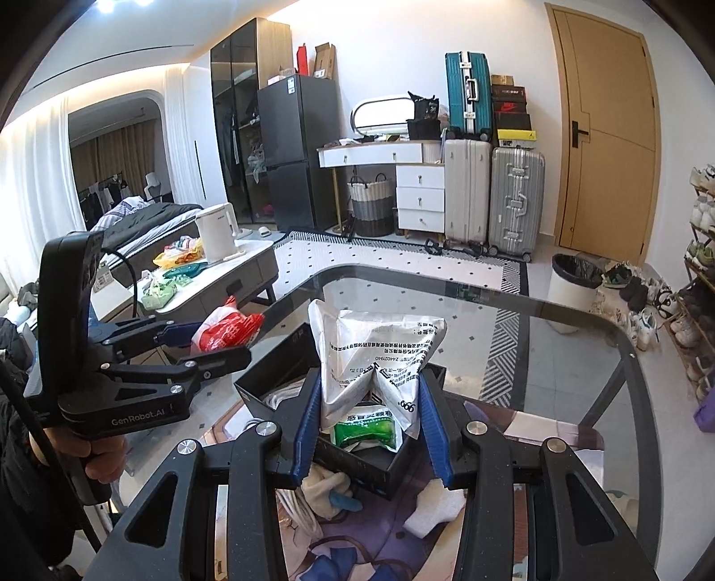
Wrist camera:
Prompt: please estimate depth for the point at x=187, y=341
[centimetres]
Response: 18.7 centimetres

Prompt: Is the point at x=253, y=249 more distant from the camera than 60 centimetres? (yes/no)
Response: yes

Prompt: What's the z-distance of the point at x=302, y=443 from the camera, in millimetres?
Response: 73 millimetres

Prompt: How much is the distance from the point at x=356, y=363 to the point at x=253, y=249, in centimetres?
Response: 112.0 centimetres

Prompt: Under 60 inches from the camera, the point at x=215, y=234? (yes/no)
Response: yes

